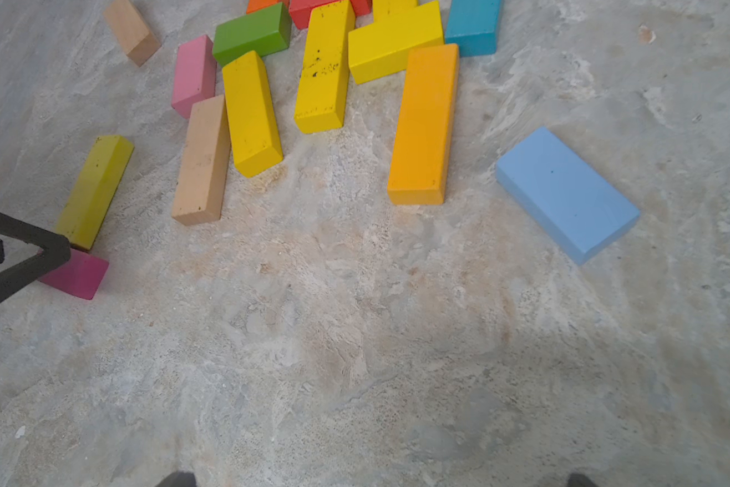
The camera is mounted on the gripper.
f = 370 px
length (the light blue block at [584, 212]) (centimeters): 6.1
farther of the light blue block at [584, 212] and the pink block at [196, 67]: pink block
